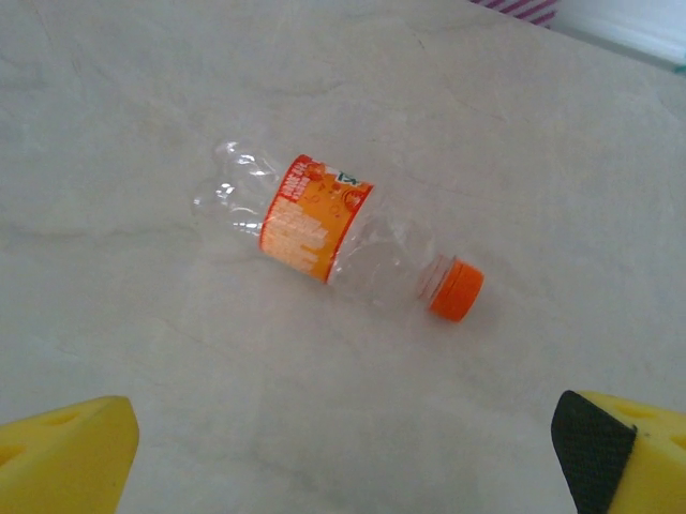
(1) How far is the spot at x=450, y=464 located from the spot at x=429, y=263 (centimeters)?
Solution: 9.9 centimeters
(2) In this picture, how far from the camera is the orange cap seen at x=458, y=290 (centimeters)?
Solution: 20.6 centimeters
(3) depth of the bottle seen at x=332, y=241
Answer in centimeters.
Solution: 20.4 centimeters
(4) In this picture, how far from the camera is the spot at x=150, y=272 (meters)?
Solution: 0.264 meters
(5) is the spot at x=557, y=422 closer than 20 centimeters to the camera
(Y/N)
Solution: Y
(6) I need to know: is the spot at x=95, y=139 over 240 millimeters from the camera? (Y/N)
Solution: Y
